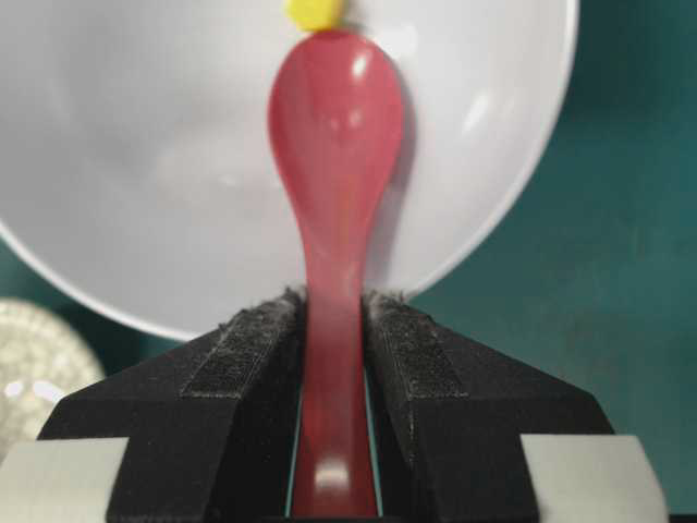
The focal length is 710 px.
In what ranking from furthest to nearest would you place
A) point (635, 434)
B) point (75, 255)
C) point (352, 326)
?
1. point (635, 434)
2. point (75, 255)
3. point (352, 326)

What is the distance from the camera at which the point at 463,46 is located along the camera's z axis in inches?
7.70

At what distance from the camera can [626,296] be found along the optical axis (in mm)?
236

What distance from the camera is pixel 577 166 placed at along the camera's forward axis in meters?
0.229

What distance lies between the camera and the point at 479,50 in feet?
0.625

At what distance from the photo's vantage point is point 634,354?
0.787ft

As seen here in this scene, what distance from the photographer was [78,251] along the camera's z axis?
0.184m

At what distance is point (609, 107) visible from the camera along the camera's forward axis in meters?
0.225

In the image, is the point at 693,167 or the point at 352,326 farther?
the point at 693,167

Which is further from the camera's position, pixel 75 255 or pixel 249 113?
pixel 249 113

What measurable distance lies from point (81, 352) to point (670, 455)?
0.659ft

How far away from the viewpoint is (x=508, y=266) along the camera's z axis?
0.236 m

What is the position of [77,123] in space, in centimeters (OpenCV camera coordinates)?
(-7.5, -4.2, 20.1)

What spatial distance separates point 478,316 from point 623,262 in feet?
0.166

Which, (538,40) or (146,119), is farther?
(146,119)

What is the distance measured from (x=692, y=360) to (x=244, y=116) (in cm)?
16.9

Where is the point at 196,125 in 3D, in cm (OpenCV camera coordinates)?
(-4.6, -4.5, 22.0)

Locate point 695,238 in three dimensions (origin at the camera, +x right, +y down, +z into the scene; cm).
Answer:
(11.5, -1.1, 23.1)

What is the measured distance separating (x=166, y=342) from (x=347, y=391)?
11.2 cm

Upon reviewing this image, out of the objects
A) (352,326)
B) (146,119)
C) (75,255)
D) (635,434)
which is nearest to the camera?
(352,326)

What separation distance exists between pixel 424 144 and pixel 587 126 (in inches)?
2.49

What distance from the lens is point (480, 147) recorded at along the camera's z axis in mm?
184
